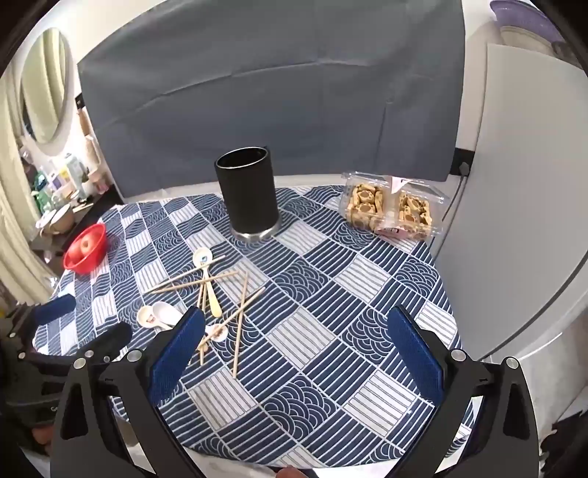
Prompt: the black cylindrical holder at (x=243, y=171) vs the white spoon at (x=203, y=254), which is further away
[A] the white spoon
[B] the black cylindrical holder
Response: A

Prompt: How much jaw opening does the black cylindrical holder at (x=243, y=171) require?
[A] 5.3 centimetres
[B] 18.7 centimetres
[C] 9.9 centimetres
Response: C

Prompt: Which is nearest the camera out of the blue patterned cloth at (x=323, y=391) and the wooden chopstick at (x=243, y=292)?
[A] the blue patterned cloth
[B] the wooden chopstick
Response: A

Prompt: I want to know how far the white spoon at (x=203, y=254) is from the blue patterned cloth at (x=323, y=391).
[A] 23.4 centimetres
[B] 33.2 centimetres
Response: B

